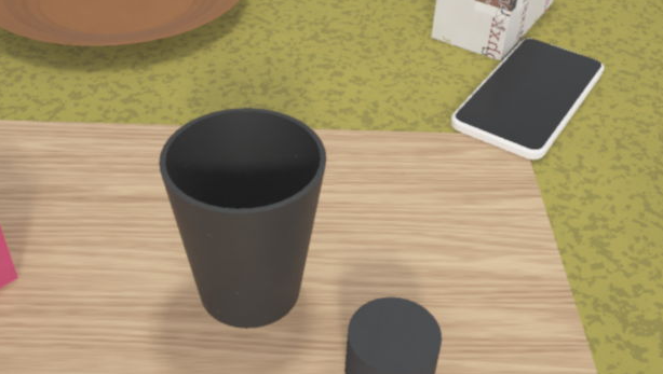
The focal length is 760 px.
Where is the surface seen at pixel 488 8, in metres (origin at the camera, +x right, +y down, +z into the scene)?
(0.126, -0.144, 0.606)

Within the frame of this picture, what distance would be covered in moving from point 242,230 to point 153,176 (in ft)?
0.57

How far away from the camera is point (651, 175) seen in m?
0.52

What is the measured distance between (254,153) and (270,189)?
0.077 ft

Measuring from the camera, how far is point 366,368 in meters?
0.36

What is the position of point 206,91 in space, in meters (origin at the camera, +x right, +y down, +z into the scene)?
(-0.094, -0.073, 0.580)

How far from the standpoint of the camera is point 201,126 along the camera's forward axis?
1.287ft

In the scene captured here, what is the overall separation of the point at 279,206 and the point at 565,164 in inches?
10.40

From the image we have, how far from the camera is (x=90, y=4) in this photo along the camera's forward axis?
66.3 cm

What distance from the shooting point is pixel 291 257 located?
1.249 feet

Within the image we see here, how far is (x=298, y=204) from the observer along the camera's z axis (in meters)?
0.35

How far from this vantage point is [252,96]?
57.7 centimetres

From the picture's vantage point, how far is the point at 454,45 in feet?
2.11

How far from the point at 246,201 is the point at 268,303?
6.2cm

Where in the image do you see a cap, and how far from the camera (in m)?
[392, 352], 0.367 m
